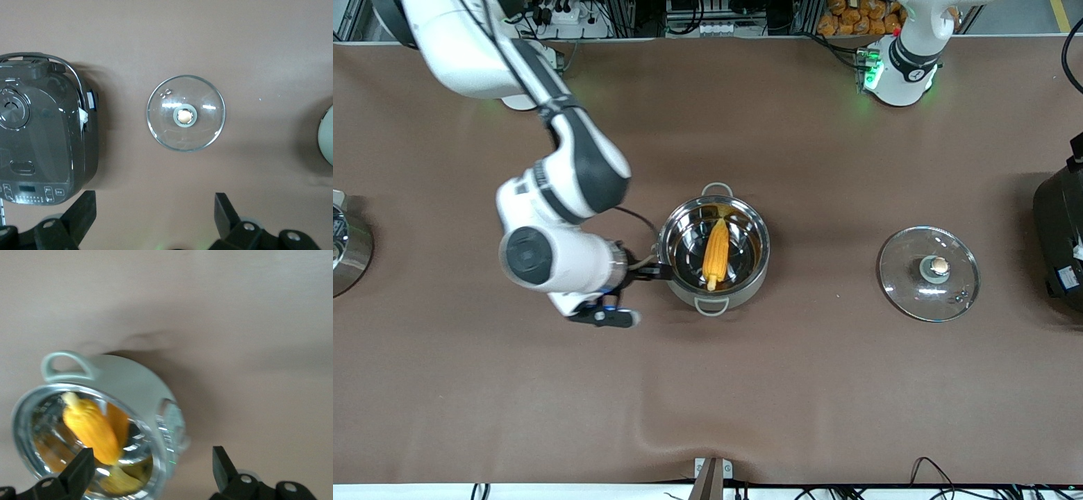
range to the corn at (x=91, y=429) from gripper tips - 17.8 cm
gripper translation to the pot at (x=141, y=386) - left 2.5 cm, up 3.1 cm and forward 12.6 cm
